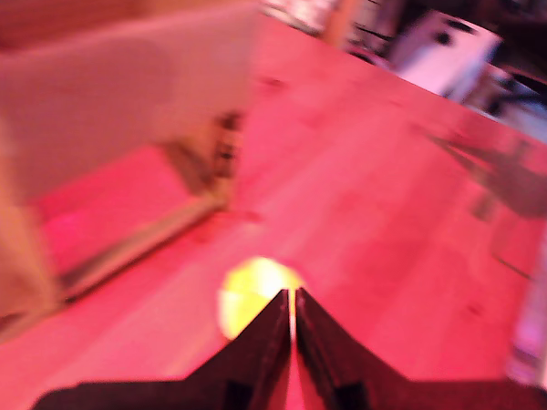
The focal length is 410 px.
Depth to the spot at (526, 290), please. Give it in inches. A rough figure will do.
I'd estimate 13 inches.

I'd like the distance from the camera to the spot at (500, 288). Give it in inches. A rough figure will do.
13 inches.

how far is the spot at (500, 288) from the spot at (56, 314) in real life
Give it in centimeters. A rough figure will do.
The distance is about 32 centimeters.

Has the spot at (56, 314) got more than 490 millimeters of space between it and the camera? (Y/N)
N.

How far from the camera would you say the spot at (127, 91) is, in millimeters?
Close to 208 millimeters.

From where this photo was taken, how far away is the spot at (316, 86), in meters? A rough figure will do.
The depth is 0.48 meters.

